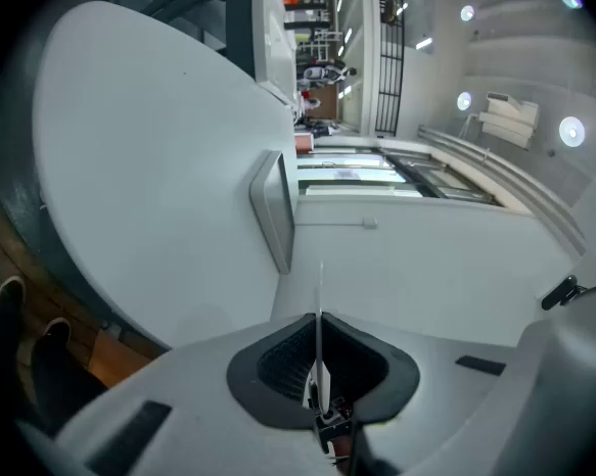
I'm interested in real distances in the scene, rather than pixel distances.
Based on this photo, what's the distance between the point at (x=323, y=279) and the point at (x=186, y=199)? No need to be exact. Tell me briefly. Somewhere around 0.65 m.
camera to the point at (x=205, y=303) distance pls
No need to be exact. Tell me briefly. Depth: 0.20 m.
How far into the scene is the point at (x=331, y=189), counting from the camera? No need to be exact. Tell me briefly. About 2.06 m from the camera.
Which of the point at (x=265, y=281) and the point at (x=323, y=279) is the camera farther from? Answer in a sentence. The point at (x=323, y=279) is the more distant one.
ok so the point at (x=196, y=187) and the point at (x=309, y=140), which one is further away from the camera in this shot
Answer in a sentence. That's the point at (x=309, y=140).
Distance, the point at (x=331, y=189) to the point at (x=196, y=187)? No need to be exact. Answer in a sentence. That's roughly 2.07 m.
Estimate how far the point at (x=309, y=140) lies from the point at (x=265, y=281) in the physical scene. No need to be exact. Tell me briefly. About 3.94 m apart.
